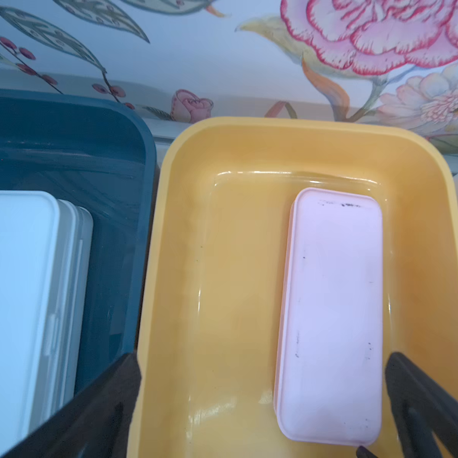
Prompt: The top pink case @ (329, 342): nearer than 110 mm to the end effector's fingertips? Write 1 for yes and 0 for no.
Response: 0

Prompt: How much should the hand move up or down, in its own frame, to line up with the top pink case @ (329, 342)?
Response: down by 99 mm

